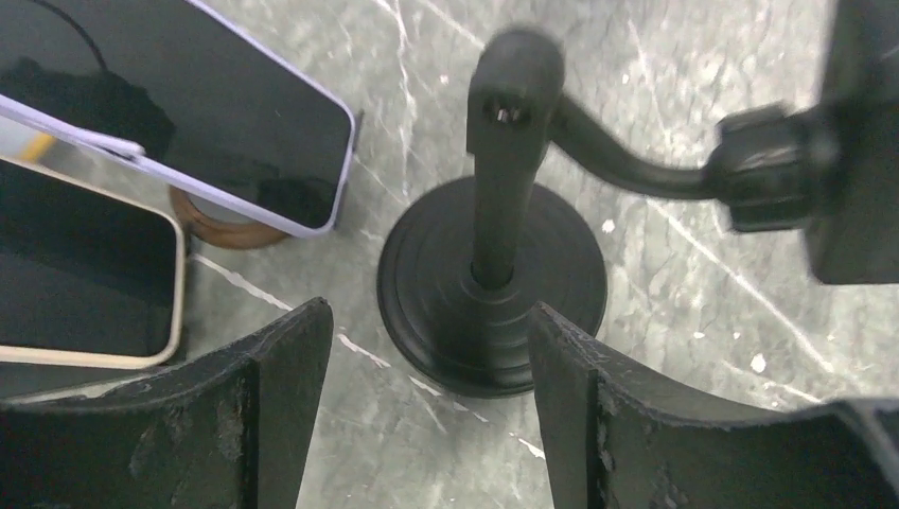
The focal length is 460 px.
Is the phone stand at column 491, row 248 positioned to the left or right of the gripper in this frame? Right.
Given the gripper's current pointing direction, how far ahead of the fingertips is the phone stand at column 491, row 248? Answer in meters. 0.027 m.
